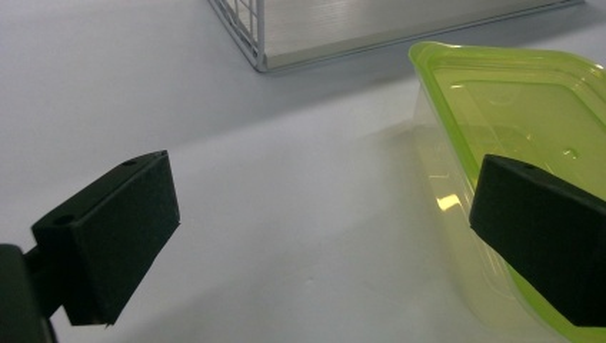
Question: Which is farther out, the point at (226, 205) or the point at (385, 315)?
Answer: the point at (226, 205)

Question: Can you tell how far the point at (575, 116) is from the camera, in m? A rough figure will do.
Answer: 0.16 metres

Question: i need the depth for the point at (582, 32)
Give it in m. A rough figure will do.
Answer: 0.31 metres

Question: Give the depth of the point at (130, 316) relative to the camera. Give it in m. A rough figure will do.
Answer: 0.12 metres

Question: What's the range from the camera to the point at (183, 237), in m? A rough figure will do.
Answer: 0.15 metres

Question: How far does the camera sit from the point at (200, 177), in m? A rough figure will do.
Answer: 0.17 metres

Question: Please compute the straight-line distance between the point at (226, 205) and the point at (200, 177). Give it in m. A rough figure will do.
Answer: 0.02 metres

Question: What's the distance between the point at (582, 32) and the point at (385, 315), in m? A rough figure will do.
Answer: 0.36 metres

